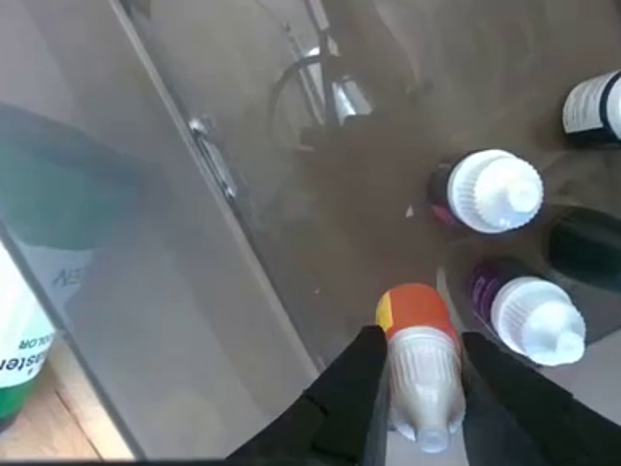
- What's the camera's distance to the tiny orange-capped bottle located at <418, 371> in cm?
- 8.8 cm
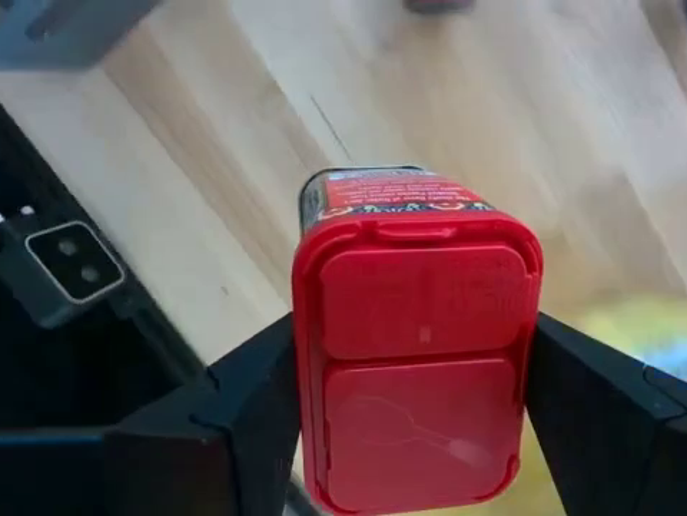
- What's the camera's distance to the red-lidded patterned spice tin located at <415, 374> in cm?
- 8.6 cm
